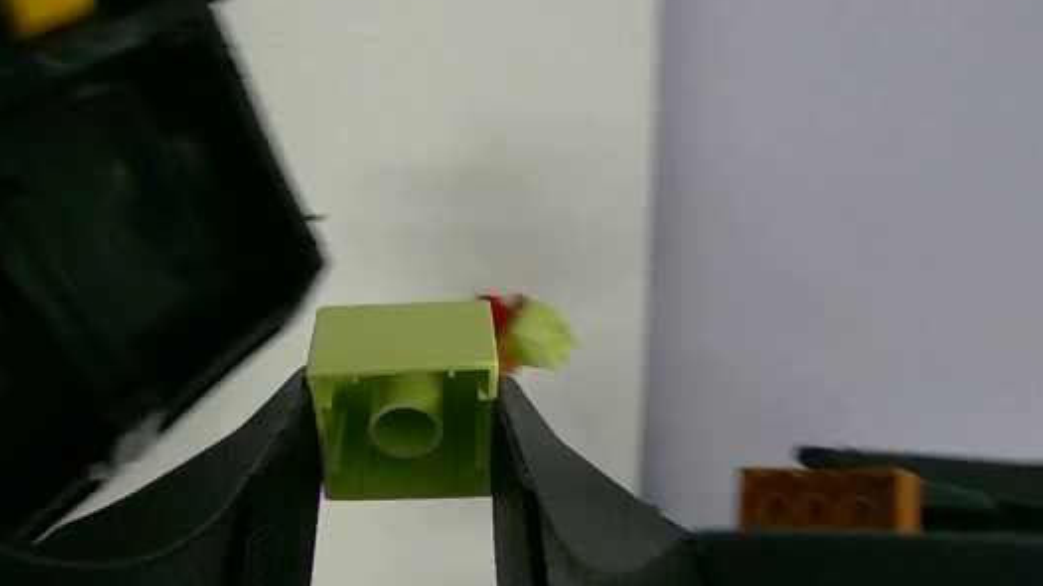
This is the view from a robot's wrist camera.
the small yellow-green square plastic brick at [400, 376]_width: 30 millimetres.
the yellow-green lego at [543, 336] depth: 580 millimetres.
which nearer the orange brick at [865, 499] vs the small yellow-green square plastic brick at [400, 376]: The small yellow-green square plastic brick.
